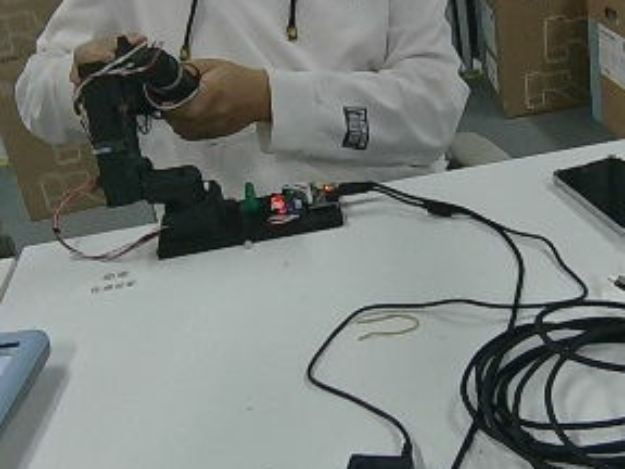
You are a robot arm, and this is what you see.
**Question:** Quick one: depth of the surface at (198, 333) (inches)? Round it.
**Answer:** 36

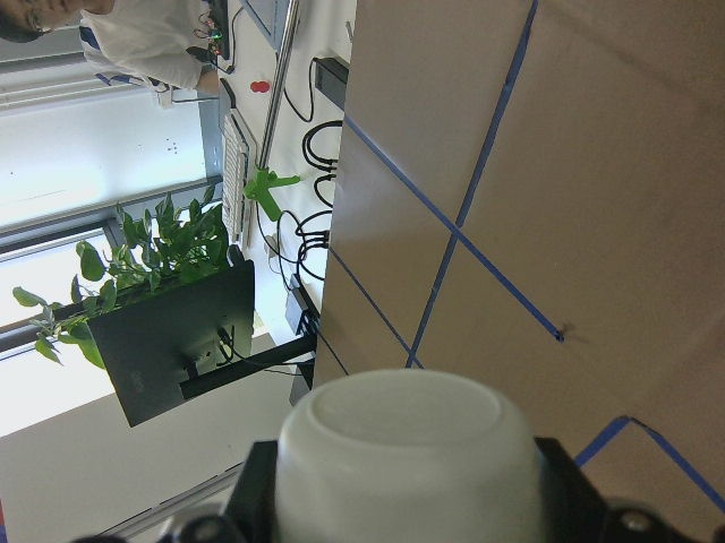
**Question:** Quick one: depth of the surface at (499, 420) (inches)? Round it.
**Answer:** 5

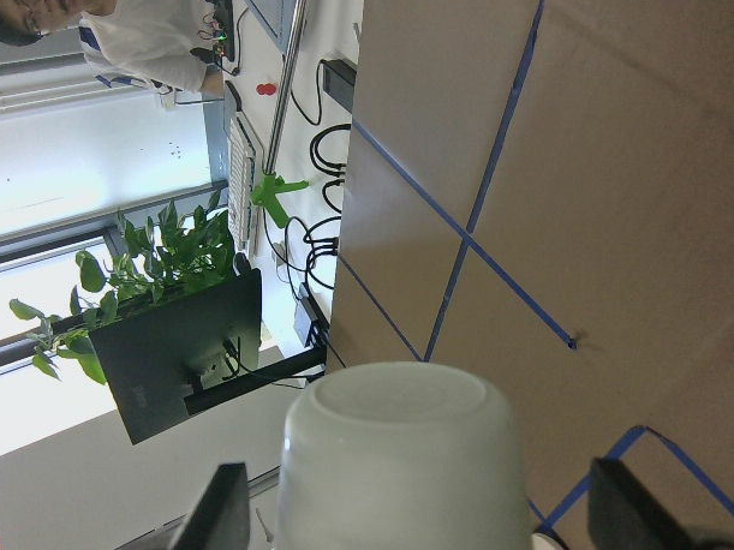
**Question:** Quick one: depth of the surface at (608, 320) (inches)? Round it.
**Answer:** 18

